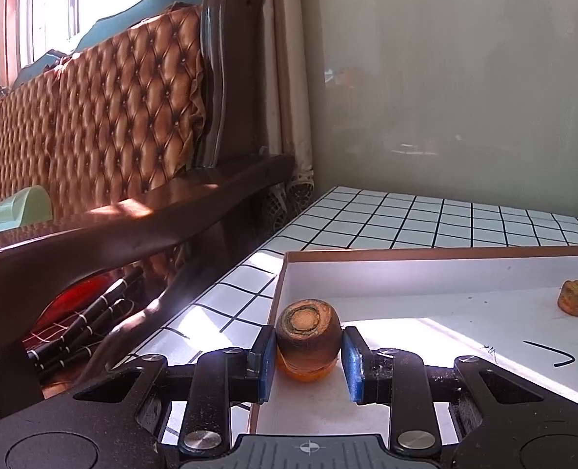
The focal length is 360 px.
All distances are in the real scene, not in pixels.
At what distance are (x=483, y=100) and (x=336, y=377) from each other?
1.678 ft

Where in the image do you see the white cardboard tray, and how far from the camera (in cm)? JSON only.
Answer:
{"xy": [457, 272], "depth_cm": 29.9}

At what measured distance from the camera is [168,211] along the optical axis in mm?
372

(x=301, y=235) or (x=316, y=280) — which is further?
(x=301, y=235)

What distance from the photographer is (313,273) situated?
12.26 inches

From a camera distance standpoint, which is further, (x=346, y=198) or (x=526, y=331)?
(x=346, y=198)

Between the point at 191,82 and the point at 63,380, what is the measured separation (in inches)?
18.36

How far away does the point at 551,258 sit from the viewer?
28.3 centimetres

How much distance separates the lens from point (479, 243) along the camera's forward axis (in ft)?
1.347

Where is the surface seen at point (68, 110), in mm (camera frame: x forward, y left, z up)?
(691, 507, 286)

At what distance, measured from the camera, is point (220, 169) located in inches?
20.14

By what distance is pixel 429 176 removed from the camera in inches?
23.64

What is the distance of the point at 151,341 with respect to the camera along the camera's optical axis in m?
0.276

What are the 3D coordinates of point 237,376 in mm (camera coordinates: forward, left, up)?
(100, 15, -41)

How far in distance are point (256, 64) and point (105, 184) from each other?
347 millimetres

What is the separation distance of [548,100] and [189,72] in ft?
1.904

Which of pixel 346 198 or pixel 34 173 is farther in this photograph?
pixel 34 173

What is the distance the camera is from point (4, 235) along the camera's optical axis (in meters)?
0.252
